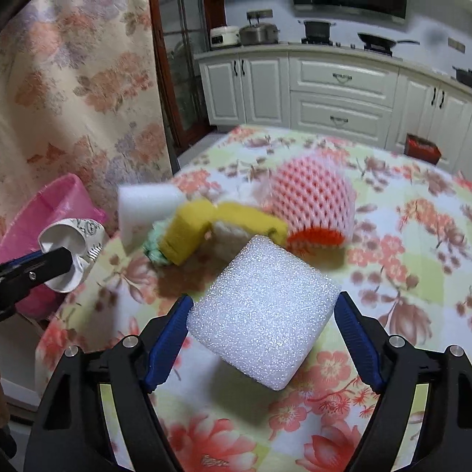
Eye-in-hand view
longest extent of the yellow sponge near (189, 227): 6.2 cm
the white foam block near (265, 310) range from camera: 10.9 cm
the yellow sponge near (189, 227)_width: 3.1 cm
